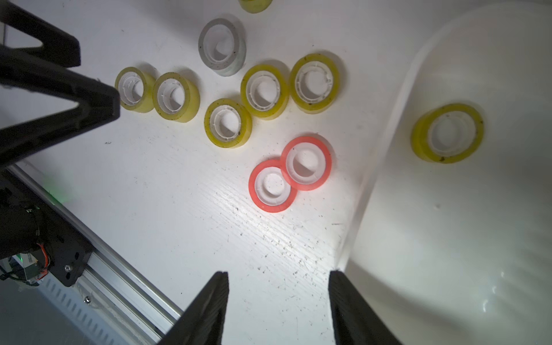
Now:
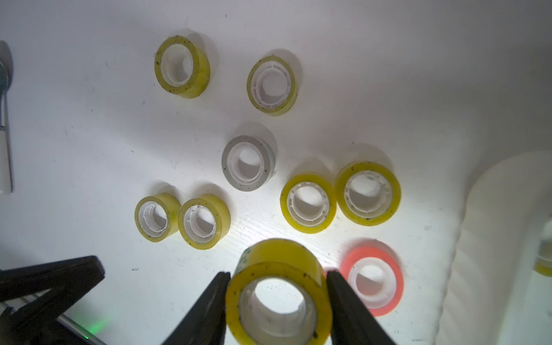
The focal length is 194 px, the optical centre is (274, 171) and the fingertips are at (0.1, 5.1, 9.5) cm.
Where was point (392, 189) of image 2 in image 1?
[334, 79]
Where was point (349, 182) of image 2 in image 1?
[300, 71]
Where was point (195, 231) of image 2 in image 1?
[166, 105]
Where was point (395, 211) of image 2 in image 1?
[334, 100]
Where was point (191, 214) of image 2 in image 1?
[164, 91]
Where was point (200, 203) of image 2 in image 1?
[174, 77]
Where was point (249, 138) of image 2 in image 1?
[226, 21]
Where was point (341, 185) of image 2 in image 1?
[294, 74]
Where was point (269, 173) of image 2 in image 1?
[237, 56]
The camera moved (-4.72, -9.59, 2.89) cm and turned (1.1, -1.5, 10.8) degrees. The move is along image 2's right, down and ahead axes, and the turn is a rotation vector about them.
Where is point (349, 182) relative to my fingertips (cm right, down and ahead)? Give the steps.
In image 1: (300, 71)
Lens distortion: small, but non-square pixels can throw off triangulation
Depth ≈ 16.3 cm
Right of the camera = (x - centre x) * depth / focal length = (349 - 274) * 16.3 / 194 = 6.3 cm
Down from the camera = (y - centre y) * depth / focal length = (182 - 171) * 16.3 / 194 = 0.9 cm
From the fingertips = (right, down, depth) - fingertips = (6.3, 0.9, 16.3) - (0.1, 5.1, 9.5) = (6.2, -4.2, 6.8) cm
Is that point where the fingertips would close? no
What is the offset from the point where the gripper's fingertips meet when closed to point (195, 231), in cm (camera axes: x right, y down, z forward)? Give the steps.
In image 1: (166, 105)
Lens distortion: small, but non-square pixels can throw off triangulation
Depth ≈ 19.1 cm
Right of the camera ≈ -7.9 cm
Down from the camera ≈ 5.5 cm
From the fingertips = (right, down, depth) - fingertips = (-7.9, 5.5, 19.1) - (0.1, 5.1, 9.5) = (-8.0, 0.4, 9.6) cm
Is that point where the fingertips would close? no
